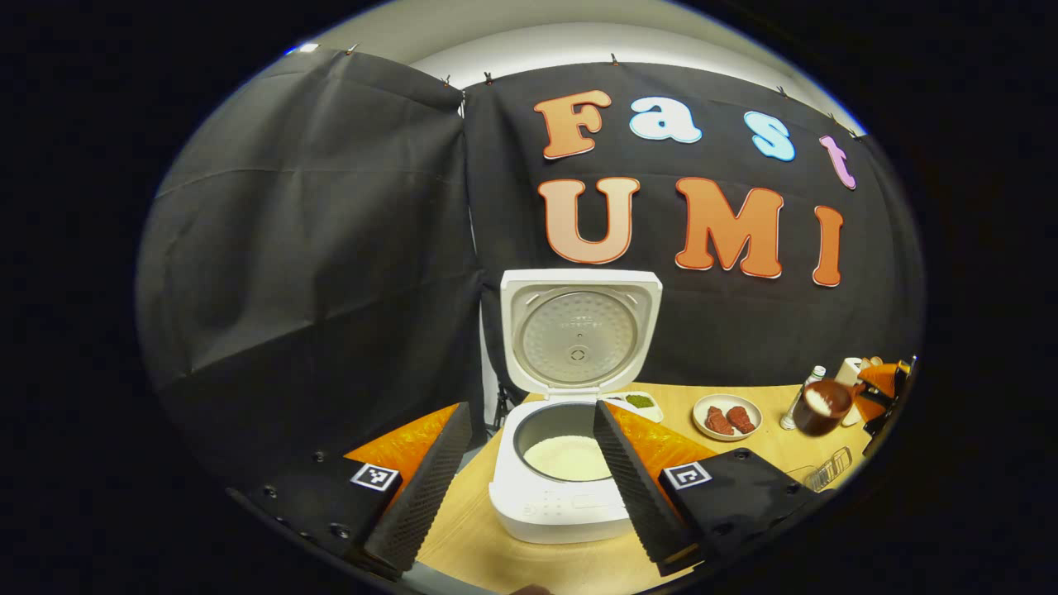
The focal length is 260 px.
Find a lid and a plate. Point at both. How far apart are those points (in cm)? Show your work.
Lid: at (579, 311), depth ≈ 37.6 cm
Plate: at (722, 402), depth ≈ 52.5 cm
Gap across the image ≈ 53.5 cm
Depth gap = 52.5 - 37.6 = 14.9 cm
Total distance = sqrt(gap across the image^2 + depth gap^2) = sqrt(53.5^2 + 14.9^2) = 55.5 cm
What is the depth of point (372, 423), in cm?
56.4
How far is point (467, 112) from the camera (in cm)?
82.0
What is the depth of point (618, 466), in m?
0.092
